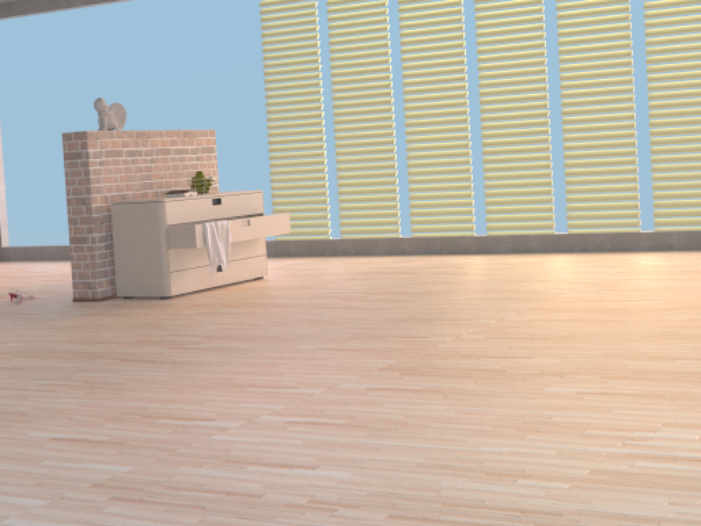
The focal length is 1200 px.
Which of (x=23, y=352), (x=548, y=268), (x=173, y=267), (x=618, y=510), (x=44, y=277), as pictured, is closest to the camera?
(x=618, y=510)

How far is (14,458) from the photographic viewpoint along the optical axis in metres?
3.39

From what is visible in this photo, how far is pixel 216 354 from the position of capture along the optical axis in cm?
508

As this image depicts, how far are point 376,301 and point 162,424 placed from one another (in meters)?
3.01

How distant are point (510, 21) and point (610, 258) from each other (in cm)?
202

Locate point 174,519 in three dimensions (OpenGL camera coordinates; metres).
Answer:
(-0.40, -0.58, -2.72)

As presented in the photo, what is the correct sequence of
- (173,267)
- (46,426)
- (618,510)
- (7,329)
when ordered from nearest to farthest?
(618,510) < (46,426) < (7,329) < (173,267)

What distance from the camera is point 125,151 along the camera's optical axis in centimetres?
767

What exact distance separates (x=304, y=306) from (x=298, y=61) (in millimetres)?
3856

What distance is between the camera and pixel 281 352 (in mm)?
5021

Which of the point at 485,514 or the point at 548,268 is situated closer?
the point at 485,514

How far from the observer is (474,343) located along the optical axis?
16.4 feet

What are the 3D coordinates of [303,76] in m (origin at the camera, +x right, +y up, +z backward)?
(-0.39, 1.54, -9.92)

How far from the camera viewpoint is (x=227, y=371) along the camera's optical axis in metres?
4.63

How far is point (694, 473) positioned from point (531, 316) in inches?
112

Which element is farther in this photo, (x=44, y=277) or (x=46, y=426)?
(x=44, y=277)

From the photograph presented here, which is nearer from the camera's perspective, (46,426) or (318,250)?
(46,426)

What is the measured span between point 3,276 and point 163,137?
255cm

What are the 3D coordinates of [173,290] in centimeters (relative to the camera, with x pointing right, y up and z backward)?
(-109, -17, -735)

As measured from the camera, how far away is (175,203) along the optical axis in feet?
24.2

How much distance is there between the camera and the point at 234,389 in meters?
4.26

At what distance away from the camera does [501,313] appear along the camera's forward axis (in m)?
5.86

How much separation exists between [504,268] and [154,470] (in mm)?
5154
